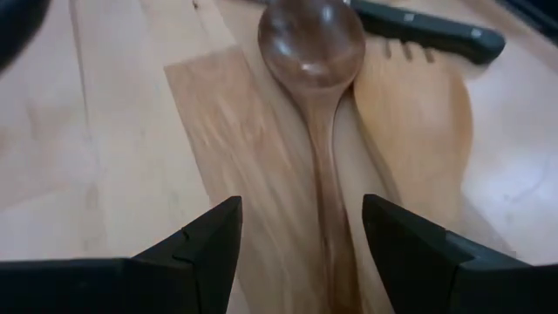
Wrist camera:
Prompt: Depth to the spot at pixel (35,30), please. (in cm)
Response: 17.9 centimeters

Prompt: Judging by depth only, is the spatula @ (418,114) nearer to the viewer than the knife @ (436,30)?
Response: yes

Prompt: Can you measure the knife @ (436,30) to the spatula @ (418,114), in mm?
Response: 65 millimeters

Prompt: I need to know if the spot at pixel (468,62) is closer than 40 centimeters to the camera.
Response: yes

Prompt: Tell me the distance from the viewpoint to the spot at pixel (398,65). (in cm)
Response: 16.1 centimeters

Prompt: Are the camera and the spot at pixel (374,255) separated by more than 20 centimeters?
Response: no

